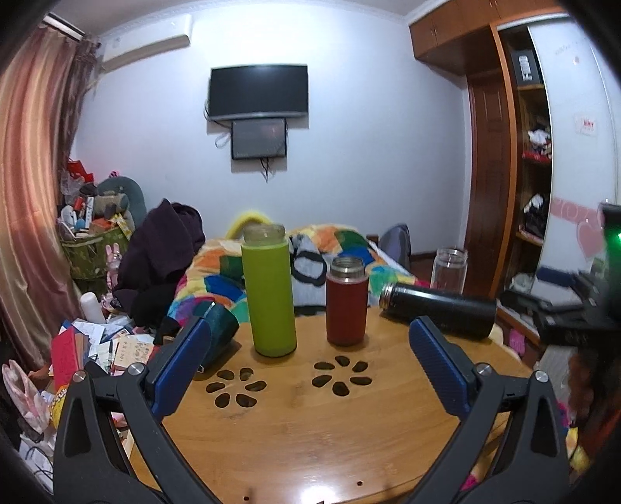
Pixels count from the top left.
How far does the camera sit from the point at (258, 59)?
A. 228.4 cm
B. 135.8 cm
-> B. 135.8 cm
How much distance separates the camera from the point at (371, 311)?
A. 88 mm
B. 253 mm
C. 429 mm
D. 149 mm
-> C. 429 mm
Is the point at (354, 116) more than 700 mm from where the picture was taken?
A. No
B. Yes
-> B. Yes
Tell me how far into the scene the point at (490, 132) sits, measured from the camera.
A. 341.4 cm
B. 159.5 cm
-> B. 159.5 cm
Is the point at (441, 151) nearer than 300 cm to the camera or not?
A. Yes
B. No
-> A. Yes
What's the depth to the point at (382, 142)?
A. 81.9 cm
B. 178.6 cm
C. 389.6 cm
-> B. 178.6 cm
